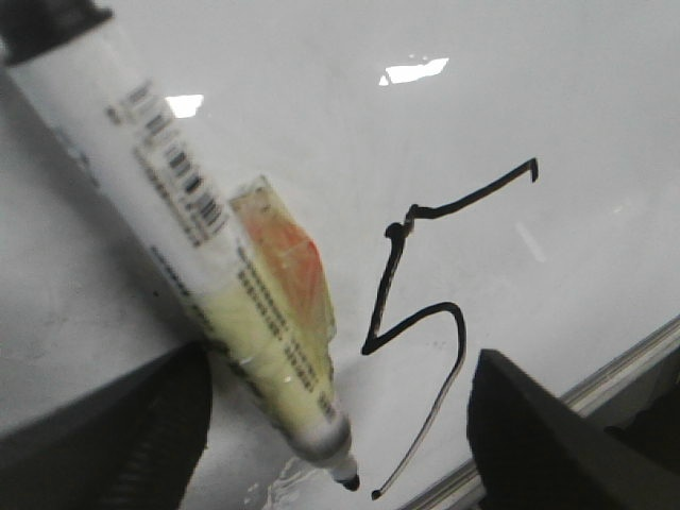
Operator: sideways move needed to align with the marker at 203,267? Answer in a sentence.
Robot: The lateral shift required before the jaws line up with the marker at 203,267 is 23 millimeters left.
